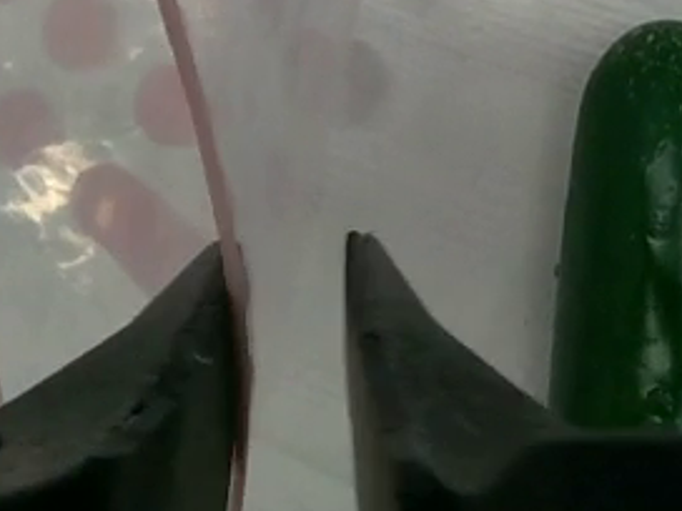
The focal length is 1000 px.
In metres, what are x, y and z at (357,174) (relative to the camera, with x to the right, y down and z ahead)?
(0.005, -0.024, 0.289)

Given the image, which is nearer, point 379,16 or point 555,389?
point 555,389

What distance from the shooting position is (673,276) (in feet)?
0.739

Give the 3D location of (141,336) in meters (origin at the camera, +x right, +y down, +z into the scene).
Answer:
(-0.021, 0.008, 0.104)

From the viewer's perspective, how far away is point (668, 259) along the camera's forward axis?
0.740ft

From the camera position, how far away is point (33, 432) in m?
0.080

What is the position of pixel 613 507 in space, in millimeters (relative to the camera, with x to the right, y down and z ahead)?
(9, 8, 34)

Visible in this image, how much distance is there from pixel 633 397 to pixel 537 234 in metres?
0.058

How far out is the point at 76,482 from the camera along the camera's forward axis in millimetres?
63

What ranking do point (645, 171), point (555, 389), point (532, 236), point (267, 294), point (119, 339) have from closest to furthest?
point (119, 339) → point (645, 171) → point (555, 389) → point (532, 236) → point (267, 294)

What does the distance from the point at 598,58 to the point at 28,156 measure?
0.183 m

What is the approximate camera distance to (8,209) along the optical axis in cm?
32.8

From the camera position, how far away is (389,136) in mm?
284

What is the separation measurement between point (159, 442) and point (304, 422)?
22.7 cm

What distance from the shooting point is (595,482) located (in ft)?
0.114

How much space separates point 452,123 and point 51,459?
0.713 ft

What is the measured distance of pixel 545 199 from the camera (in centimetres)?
27.2

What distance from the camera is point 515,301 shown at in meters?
0.278

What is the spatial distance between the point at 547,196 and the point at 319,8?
85 mm

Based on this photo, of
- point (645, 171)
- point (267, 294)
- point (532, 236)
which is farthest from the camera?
point (267, 294)

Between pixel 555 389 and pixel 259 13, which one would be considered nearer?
pixel 555 389

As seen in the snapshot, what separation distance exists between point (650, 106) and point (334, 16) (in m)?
0.100

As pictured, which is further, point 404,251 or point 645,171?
point 404,251
